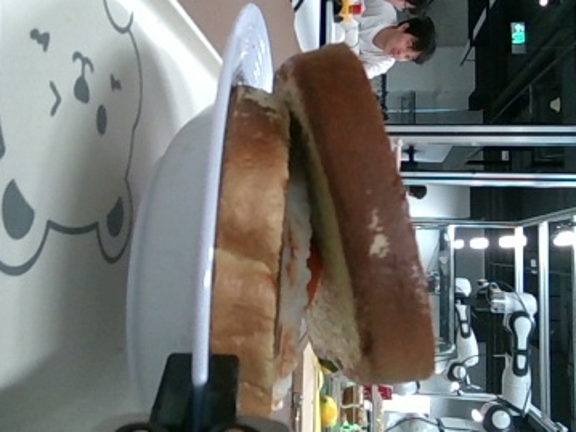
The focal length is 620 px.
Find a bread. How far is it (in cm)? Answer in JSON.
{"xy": [369, 313], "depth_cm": 16.9}
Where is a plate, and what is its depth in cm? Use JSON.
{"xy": [174, 249], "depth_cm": 18.0}
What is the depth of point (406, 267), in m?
0.171
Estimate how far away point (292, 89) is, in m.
0.195
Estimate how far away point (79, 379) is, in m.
0.210
